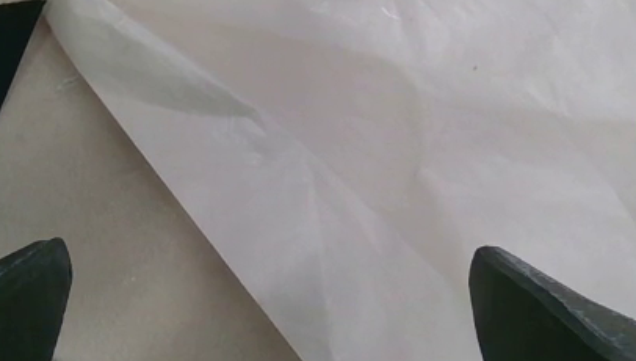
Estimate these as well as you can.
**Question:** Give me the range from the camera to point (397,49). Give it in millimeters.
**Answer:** about 276 mm

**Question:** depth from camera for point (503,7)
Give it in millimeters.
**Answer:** about 291 mm

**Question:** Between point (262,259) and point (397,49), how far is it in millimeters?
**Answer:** about 110 mm

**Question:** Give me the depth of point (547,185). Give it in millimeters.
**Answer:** about 282 mm

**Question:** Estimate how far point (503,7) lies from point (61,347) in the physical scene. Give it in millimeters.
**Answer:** about 224 mm

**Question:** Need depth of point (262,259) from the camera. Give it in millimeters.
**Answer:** about 219 mm

